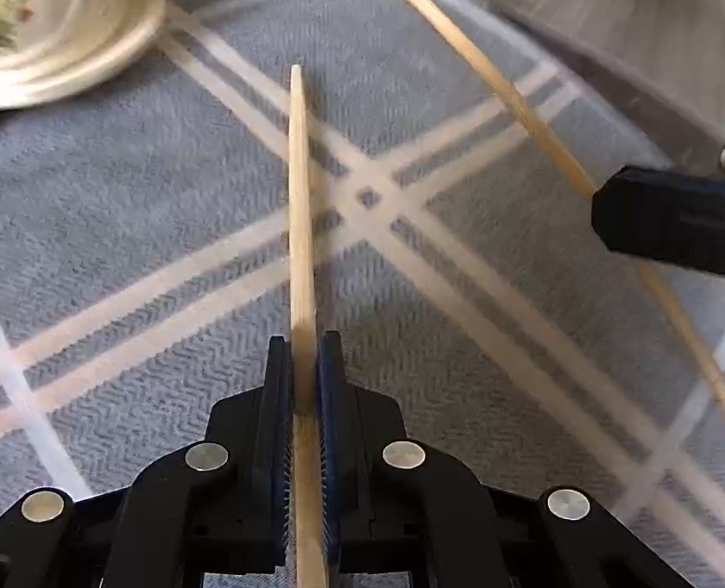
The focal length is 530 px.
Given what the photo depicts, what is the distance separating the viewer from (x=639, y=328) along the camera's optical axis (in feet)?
0.52

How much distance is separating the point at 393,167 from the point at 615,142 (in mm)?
104

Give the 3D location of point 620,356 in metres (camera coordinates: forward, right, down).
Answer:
(0.153, 0.081, 0.022)

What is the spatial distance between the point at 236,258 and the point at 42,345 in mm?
61

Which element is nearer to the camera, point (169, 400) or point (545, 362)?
point (169, 400)

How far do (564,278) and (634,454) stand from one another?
0.06 m

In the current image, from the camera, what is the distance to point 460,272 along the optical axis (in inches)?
6.26

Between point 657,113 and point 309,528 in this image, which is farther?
point 657,113

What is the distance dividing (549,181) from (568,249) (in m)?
0.03

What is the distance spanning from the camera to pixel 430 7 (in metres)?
0.23

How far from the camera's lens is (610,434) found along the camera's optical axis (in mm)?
140

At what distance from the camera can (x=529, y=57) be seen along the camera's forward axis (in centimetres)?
22.1

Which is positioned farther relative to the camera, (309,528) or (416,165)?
(416,165)

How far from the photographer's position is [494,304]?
0.15m

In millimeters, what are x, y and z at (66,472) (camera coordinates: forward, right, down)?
(112, -71, 47)

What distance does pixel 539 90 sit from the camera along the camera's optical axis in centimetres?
21.0

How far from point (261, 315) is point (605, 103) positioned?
182 mm

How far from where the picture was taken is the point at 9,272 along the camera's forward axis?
13.4 centimetres

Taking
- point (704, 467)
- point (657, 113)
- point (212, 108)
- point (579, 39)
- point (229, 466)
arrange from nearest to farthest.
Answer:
1. point (229, 466)
2. point (704, 467)
3. point (212, 108)
4. point (657, 113)
5. point (579, 39)

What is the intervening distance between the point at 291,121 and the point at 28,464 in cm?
13.7

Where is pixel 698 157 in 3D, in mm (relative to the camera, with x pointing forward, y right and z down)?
(1054, 810, -291)

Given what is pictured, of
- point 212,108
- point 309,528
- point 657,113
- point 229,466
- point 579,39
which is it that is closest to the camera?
point 229,466

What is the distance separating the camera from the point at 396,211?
167mm
